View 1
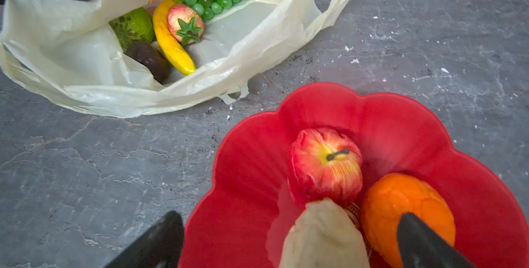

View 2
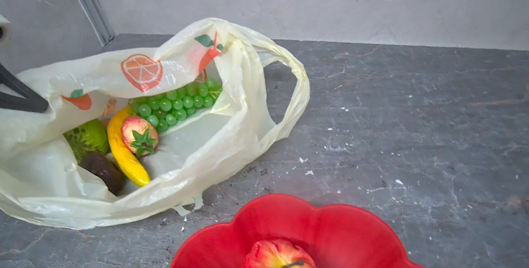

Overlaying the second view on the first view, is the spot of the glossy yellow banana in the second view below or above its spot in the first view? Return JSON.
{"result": "below"}
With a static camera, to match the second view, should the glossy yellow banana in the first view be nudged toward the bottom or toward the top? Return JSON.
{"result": "toward the bottom"}
